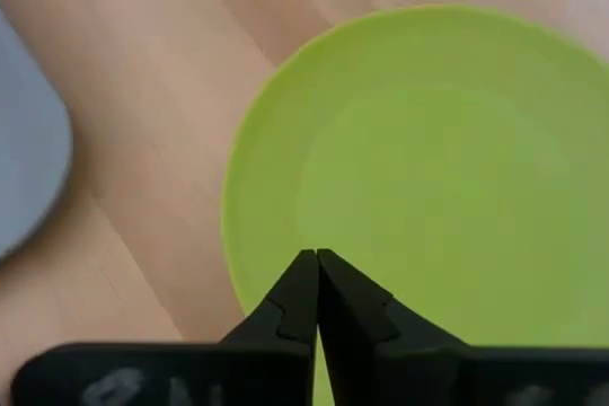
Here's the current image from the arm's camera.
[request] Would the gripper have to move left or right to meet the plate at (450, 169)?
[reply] right
